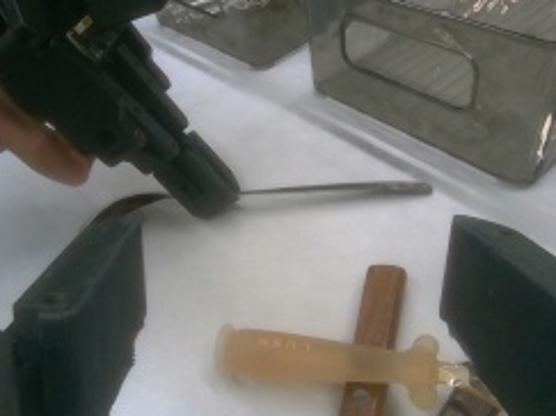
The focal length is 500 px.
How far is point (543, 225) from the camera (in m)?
0.224
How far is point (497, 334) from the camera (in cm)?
8.6
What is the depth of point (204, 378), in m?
0.198
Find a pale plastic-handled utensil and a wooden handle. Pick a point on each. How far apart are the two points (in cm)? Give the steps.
Pale plastic-handled utensil: pixel (257, 355), depth ≈ 18.2 cm
Wooden handle: pixel (364, 396), depth ≈ 17.1 cm
Difference across the image ≈ 3.9 cm
Depth difference = 18.2 − 17.1 = 1.1 cm
Total distance = √(difference across the image² + depth difference²) = √(3.9² + 1.1²) = 4.1 cm
